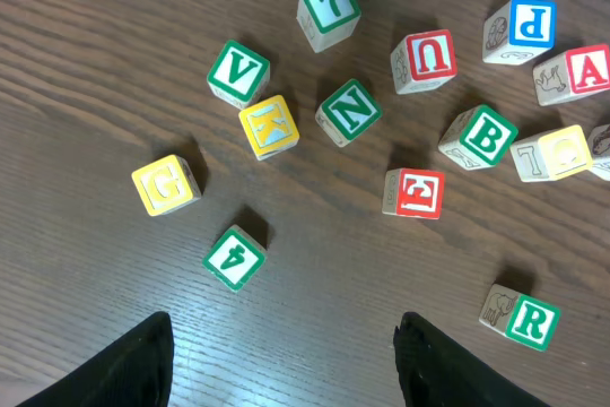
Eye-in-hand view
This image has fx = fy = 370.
**Question:** Suppose a gust pushed the yellow cube @ (268,122) rightward in the camera's view. Would that bring it nearer to the yellow block @ (564,146) side to side?
**Answer:** yes

**Question:** If I'm facing the camera, should I look to my right or left of the yellow cube @ (268,122) to find the yellow block @ (564,146)?
**Answer:** left

